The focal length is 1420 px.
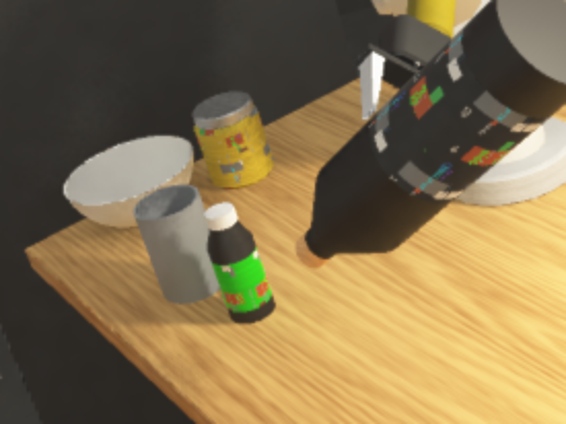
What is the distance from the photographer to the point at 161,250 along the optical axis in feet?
4.817

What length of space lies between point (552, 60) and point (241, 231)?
1.627ft

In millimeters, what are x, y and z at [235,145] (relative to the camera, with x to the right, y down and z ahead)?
(-55, -78, 1665)

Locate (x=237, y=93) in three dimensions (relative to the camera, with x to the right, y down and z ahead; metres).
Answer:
(-0.054, -0.142, 1.699)

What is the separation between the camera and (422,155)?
103.7 cm

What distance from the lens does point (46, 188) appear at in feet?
6.829

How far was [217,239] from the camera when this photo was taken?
1.393 metres

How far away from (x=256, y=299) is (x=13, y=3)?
76.0 centimetres

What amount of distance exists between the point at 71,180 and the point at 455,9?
651 mm

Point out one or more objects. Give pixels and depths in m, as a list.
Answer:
- jar (233, 140): 1.663 m
- bottle (451, 122): 1.010 m
- mug (178, 243): 1.462 m

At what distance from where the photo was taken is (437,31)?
1.157 meters

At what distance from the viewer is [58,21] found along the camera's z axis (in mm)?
2015

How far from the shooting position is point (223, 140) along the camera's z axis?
1662mm

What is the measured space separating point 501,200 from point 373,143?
0.450 metres

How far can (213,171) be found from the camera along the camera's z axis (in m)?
1.697
